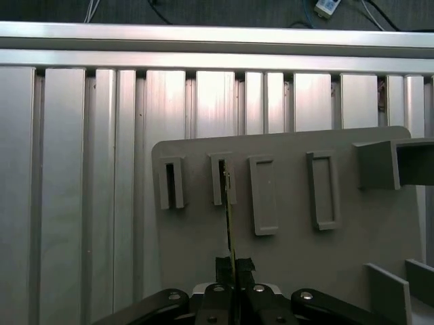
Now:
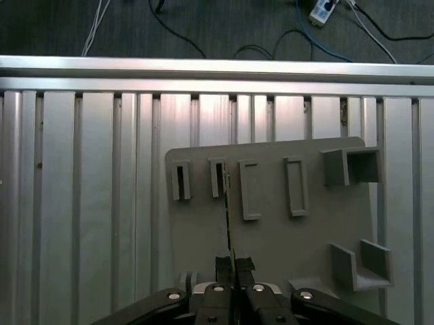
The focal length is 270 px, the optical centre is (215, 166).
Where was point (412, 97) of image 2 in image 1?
out of view
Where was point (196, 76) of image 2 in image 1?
[192, 49]
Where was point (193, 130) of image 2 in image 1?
[189, 118]
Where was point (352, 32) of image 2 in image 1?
[360, 24]
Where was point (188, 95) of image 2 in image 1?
[182, 73]
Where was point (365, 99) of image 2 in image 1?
[410, 78]
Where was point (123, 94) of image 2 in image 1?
[98, 70]
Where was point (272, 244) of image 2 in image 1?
[291, 266]
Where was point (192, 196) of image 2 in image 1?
[186, 203]
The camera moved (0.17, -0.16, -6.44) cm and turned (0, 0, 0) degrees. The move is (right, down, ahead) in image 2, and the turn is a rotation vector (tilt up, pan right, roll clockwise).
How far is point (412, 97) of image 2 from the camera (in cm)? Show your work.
Match in image 1: out of view, so can't triangulate
Depth ≈ 29.0 cm
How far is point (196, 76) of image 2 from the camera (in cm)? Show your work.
Match in image 1: (192, 49)
Lens distortion: small
With the camera's turn undone = (192, 49) rotated by (0, 0, 0) degrees = (192, 49)
Disparity in y = 49 - 76 = -27 px
Pixels from centre = 49 - 166 = -117 px
Depth = (focal length · move down - pixels from centre · move ahead) / disparity = (270 · (-0.16) - (-117) · (-6.44)) / (-27) = (-43.2 - 753.48) / (-27) = -796.68 / (-27) = 29.5 cm
